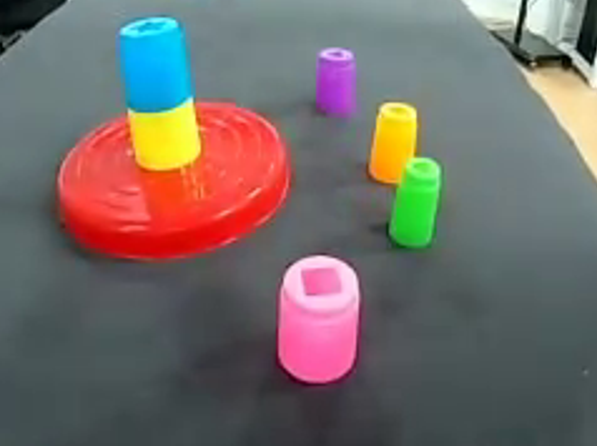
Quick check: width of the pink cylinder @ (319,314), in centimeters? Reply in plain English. The pink cylinder @ (319,314) has a width of 3.9 cm.
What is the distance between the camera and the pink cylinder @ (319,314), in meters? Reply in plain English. Relative to the camera, the pink cylinder @ (319,314) sits at a depth of 0.232 m.
